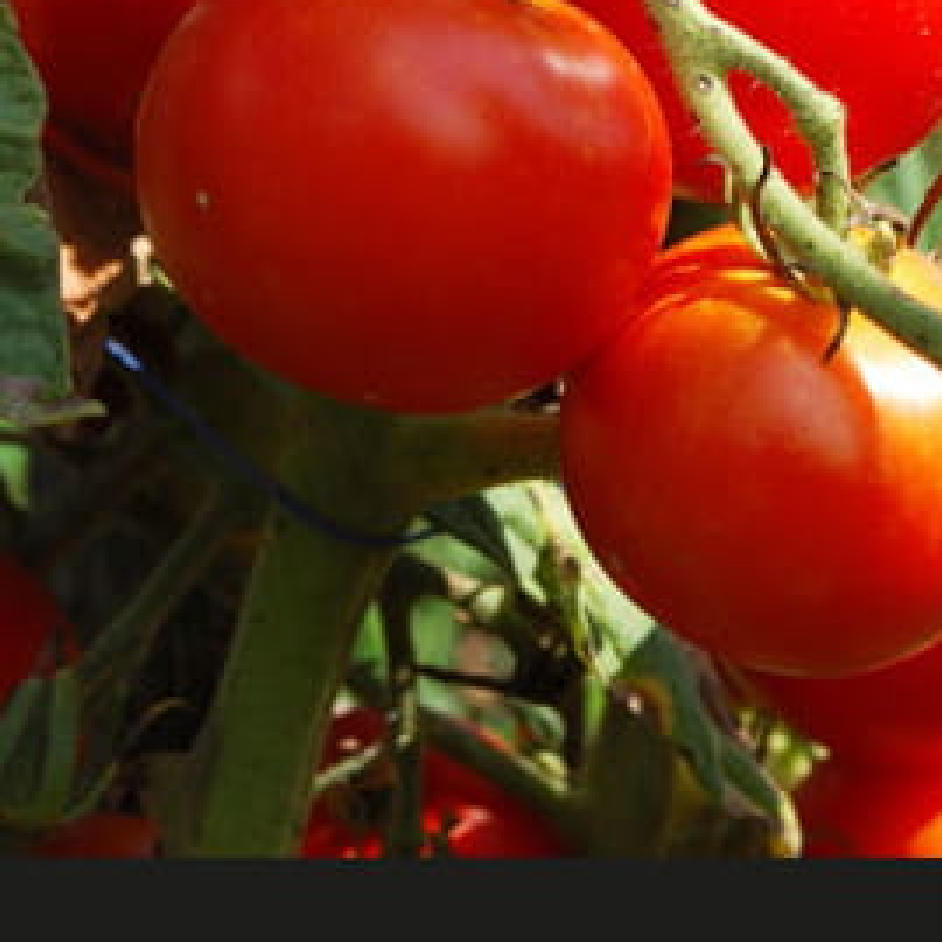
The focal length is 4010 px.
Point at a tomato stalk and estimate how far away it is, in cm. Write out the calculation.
Pixel: (323, 607)
Endpoints: (187, 856), (428, 418)
Span in pixels = √((428 - 187)² + (856 - 418)²) = 500 px
Physical span ≈ 7.4 cm
Distance = focal length × physical span / span in pixels = 4010 × 7.4 / 500 = 59.3 cm
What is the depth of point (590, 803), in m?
0.702
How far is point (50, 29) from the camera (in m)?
0.583
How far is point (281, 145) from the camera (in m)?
0.467
